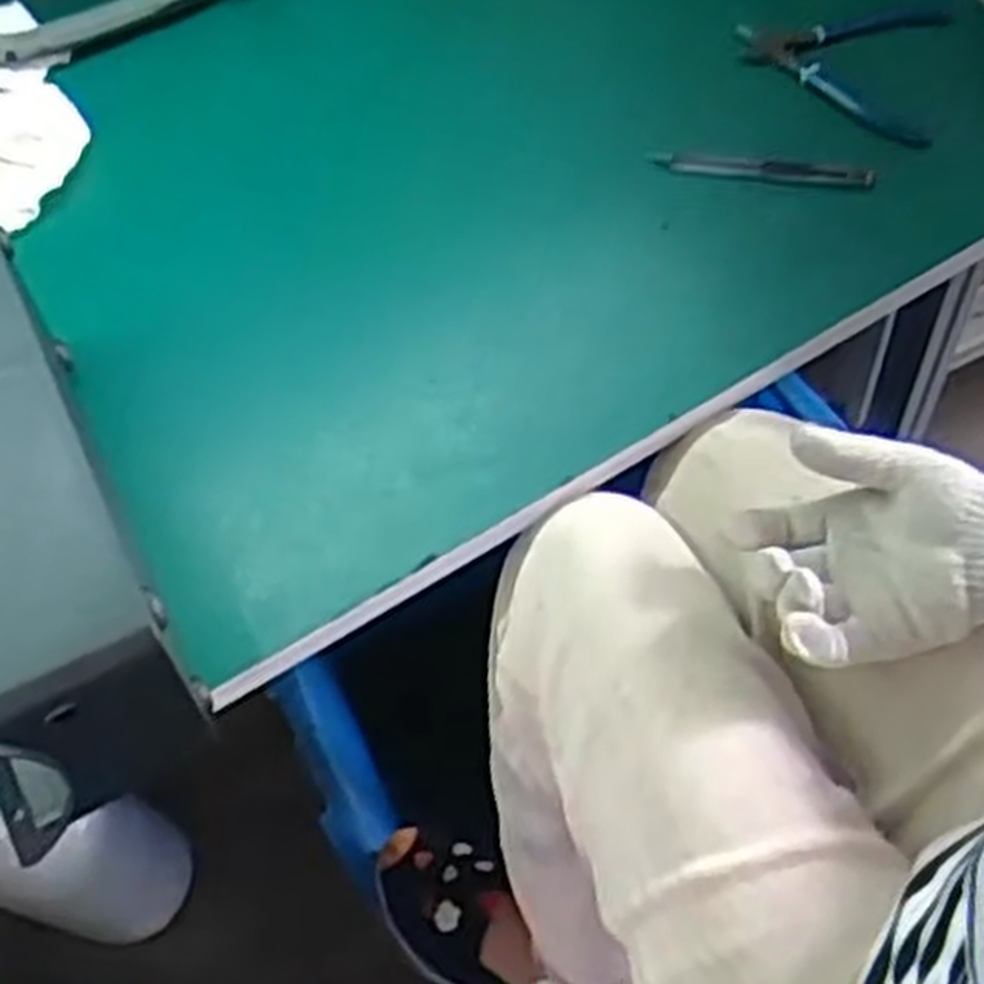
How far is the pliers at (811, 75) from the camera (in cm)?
83.5
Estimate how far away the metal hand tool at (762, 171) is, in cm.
78.2
